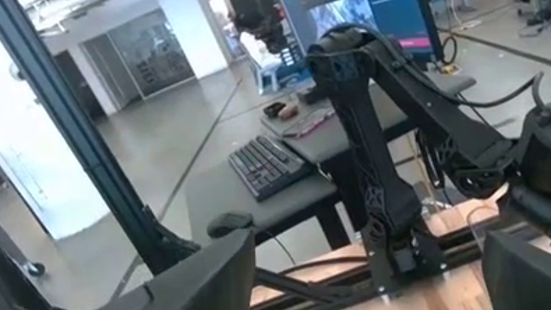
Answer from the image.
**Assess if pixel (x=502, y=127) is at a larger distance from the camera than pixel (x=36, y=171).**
no

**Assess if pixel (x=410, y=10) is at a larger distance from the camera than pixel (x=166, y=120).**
no

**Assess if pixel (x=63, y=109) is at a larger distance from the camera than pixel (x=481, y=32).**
no

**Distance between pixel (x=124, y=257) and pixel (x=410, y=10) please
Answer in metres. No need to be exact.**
3.1 m

